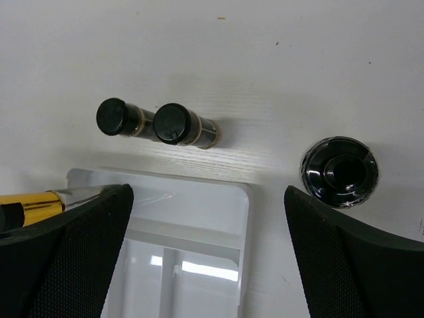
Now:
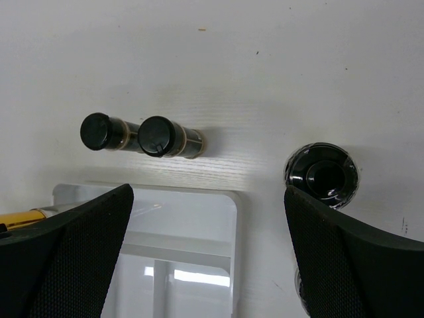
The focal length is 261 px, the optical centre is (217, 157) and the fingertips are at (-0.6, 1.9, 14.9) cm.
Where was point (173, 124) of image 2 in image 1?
[189, 112]
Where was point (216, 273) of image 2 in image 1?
[224, 265]
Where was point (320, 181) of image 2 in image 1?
[339, 175]
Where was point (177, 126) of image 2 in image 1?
[193, 115]
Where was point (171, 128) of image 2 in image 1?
[187, 116]
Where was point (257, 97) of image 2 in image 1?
[274, 89]
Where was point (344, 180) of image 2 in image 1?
[365, 175]
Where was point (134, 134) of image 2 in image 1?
[149, 122]
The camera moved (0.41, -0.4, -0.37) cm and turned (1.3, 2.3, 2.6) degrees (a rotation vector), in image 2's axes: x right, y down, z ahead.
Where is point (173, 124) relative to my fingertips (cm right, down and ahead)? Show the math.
In image 1: (189, 112)
Lens distortion: small
Corrected for the turn = (189, 112) rotated by (-1.3, -2.3, -2.6) degrees = (177, 119)
Shift in y = 119 - 124 = -5 px, too small to triangulate
Depth by eye ≈ 26.1 cm
Right of the camera = (x - centre x) · depth / focal length = (173 - 217) · 26.1 / 261 = -4.4 cm
Down from the camera = (y - centre y) · depth / focal length = (124 - 157) · 26.1 / 261 = -3.3 cm
Offset = (right, down, depth) - fingertips = (-4.4, -3.3, 26.1) - (-0.6, 1.9, 14.9) = (-3.8, -5.2, 11.2) cm
Would closing now pinch that exact spot? no
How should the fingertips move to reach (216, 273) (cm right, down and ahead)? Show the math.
In image 1: (224, 265)
Lens distortion: small
Corrected for the turn = (224, 265) rotated by (-1.3, -2.3, -2.6) degrees = (219, 272)
Shift in x = 219 - 216 = 3 px, too small to triangulate
Depth by eye ≈ 33.8 cm
Right of the camera ≈ -0.1 cm
Down from the camera ≈ 15.2 cm
Offset = (right, down, depth) - fingertips = (-0.1, 15.2, 33.8) - (-0.6, 1.9, 14.9) = (0.5, 13.3, 18.9) cm
Would closing now pinch that exact spot? no
